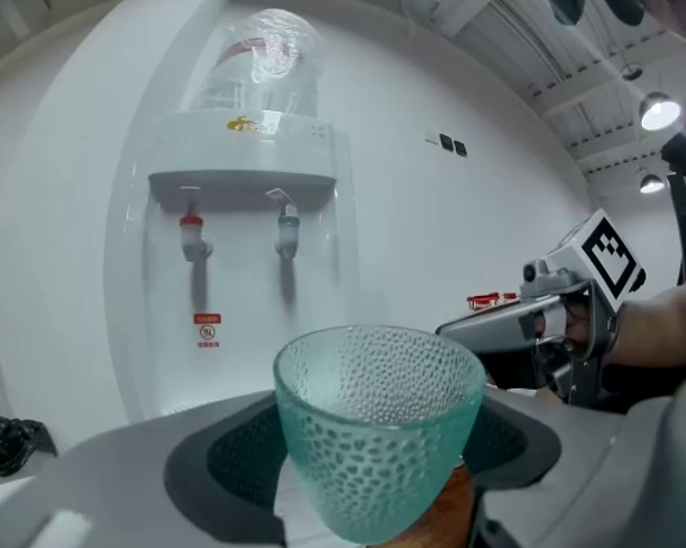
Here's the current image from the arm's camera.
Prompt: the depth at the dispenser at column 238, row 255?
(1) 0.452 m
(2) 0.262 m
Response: 2

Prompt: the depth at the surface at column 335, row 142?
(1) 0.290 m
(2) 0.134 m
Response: 1

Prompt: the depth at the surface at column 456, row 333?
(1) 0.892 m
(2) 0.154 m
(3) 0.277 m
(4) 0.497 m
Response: 2

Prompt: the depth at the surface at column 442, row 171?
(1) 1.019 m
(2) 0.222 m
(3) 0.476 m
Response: 1

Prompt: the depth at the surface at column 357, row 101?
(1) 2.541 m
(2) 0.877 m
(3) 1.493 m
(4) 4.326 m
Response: 2

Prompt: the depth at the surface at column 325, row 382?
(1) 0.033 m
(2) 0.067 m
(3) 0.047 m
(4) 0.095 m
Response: 4

